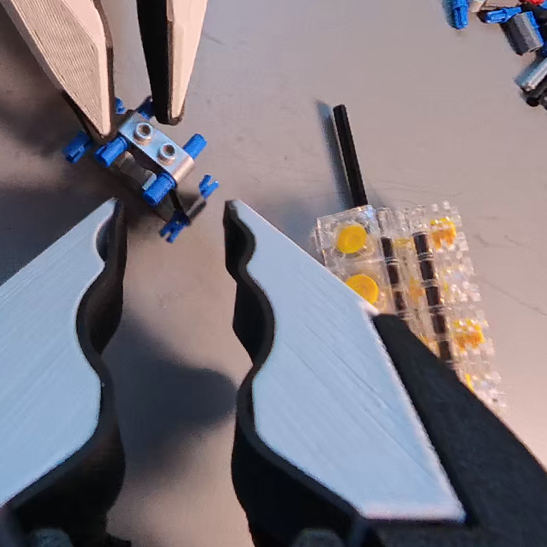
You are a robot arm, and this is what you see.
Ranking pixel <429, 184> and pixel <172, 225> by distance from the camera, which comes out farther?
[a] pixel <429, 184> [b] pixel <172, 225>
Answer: [a]
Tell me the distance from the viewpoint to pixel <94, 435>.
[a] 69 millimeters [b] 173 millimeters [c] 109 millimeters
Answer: [a]
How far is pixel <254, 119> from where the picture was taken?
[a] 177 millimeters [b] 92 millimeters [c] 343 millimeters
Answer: [a]
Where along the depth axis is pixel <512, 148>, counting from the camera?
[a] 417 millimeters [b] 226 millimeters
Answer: [b]
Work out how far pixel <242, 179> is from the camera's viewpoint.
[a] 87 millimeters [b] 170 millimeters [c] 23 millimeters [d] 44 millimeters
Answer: [b]
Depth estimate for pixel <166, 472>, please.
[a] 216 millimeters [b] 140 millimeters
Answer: [b]
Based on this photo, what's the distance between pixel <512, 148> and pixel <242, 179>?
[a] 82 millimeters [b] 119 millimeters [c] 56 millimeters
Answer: [b]
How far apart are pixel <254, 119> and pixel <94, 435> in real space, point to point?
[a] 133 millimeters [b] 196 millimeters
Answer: [a]
